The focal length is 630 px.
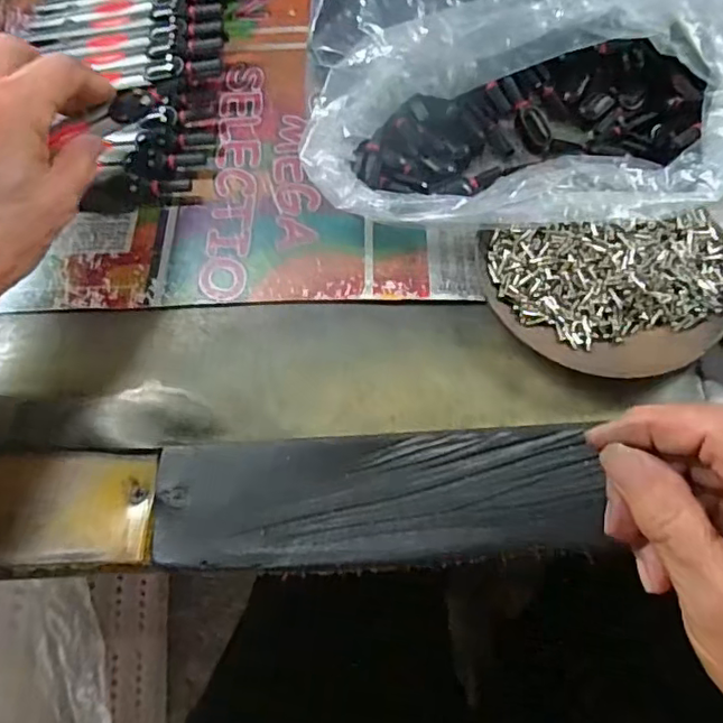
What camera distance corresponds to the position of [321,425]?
0.285 meters

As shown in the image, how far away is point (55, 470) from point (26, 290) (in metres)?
0.094

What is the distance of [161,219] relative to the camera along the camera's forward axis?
1.085 ft

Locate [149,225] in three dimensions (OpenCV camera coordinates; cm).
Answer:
(-11.2, -7.2, 33.0)

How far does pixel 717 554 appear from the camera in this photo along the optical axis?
200 mm

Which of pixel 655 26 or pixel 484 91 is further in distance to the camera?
pixel 484 91

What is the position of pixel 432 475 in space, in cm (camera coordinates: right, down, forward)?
(2.9, 4.6, 26.5)

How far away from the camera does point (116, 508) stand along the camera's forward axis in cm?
27.3

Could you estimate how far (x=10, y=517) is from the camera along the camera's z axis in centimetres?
27.7

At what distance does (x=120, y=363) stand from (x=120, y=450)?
1.68 inches

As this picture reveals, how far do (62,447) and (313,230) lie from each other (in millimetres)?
155

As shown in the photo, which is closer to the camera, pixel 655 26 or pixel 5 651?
pixel 655 26

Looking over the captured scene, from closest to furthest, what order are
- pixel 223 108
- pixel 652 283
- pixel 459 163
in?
pixel 652 283, pixel 459 163, pixel 223 108

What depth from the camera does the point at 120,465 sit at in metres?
0.280

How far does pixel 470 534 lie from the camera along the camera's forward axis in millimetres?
257

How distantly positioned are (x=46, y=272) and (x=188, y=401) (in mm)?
107

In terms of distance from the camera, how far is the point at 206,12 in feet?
1.173

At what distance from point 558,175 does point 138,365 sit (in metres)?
0.218

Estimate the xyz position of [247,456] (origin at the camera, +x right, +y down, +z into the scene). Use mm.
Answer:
(-48, 39, 269)

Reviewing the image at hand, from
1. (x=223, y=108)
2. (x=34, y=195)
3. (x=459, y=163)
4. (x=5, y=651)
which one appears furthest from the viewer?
(x=5, y=651)

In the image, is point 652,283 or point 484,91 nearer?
point 652,283

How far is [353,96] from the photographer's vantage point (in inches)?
11.42

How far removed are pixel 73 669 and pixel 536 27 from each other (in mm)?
559
